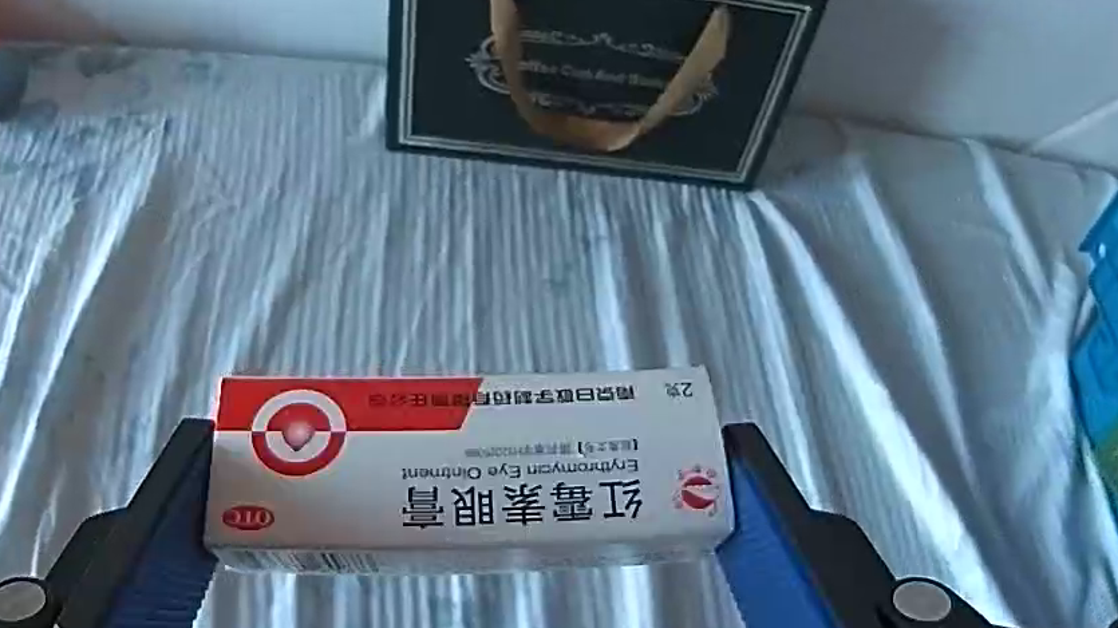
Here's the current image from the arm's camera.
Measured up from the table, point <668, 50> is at 119 mm.
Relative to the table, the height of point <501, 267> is 0 mm.
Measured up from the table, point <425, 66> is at 80 mm.
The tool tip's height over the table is 299 mm.
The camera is 418 mm above the table.
